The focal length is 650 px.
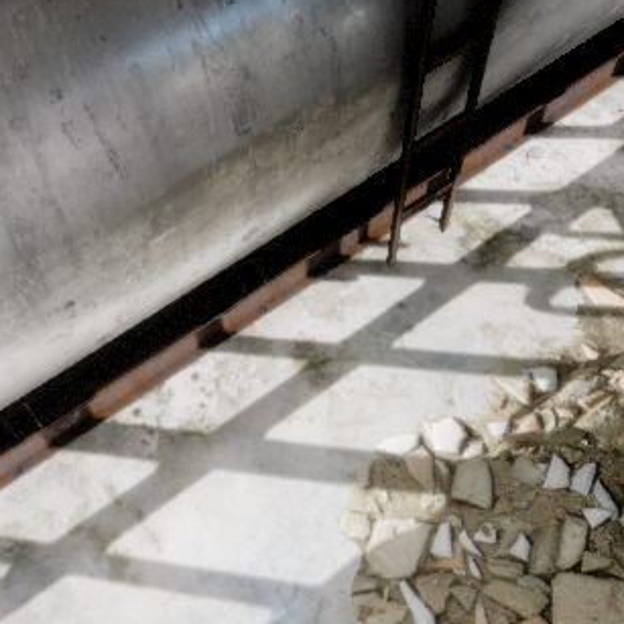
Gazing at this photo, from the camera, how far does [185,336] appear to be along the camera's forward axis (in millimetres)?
5104

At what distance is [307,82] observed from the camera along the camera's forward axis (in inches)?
154

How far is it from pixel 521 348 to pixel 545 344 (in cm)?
19

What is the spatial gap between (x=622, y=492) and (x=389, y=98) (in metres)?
2.85

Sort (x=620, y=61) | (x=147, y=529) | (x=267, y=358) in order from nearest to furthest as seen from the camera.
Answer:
1. (x=147, y=529)
2. (x=267, y=358)
3. (x=620, y=61)

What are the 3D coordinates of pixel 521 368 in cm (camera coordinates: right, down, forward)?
(158, 47, 537)

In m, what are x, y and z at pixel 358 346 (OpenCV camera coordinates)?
(0.35, 0.31, 5.50)

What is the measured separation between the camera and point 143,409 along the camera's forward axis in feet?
16.8

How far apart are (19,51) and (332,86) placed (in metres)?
1.83

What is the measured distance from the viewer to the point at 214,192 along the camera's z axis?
385cm

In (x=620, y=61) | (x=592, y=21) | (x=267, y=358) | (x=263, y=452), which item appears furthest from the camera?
(x=620, y=61)

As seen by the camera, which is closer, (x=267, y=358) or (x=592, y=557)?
(x=592, y=557)

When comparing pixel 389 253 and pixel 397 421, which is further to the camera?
pixel 389 253

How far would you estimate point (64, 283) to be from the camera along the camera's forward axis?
3.44 meters

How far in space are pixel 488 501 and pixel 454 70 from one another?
291 cm

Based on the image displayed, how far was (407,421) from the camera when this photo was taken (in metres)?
5.07

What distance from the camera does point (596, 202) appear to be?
21.3 ft

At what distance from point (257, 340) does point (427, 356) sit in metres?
1.39

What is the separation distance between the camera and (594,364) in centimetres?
526

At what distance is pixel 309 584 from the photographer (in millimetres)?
4280

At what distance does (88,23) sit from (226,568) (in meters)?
3.40

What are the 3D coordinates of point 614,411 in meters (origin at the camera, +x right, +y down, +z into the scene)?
(1.96, 0.69, 4.64)

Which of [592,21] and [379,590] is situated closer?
[379,590]
